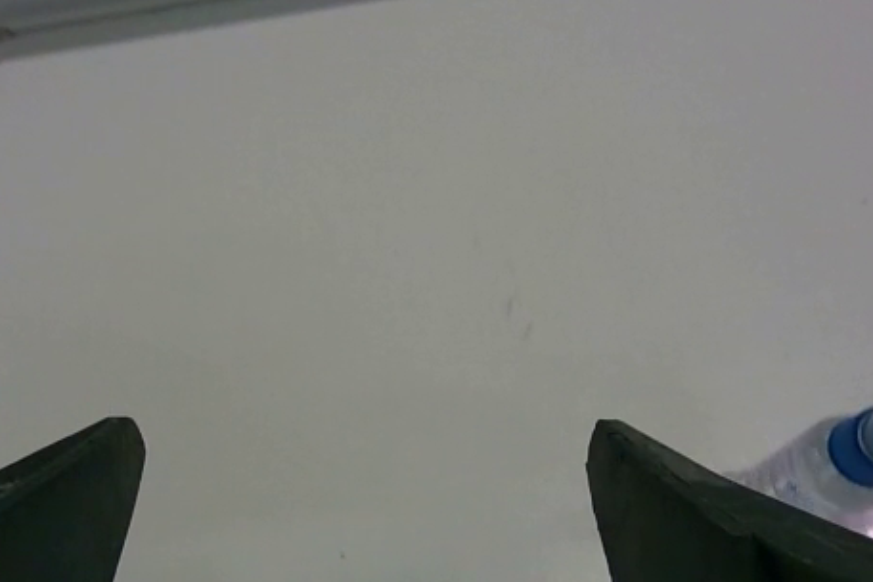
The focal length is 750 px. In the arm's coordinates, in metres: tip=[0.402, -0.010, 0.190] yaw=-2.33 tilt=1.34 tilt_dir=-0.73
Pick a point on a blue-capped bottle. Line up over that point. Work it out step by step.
Blue-capped bottle: pixel (847, 466)
Spot straight below the gripper: (434, 580)
Error right in the picture ≈ 0.133 m
Error up in the picture ≈ 0.014 m
Picture right, in the arm's axes = (cos(yaw), sin(yaw)) = (cos(-2.33), sin(-2.33)) = (-0.688, -0.725)
Picture up, in the arm's axes = (-sin(yaw), cos(yaw)) = (0.725, -0.688)
Move = error right × picture right + error up × picture up = 0.133 × (-0.688, -0.725) + 0.014 × (0.725, -0.688) = (-0.081, -0.106) m
New position = tip + move = (0.402, -0.010) + (-0.081, -0.106) = (0.321, -0.116) m
Length of the move = √((-0.081)² + (-0.106)²) = 0.133 m
Lined up already (within 0.02 m)? 0.133 ≥ 0.02, so no
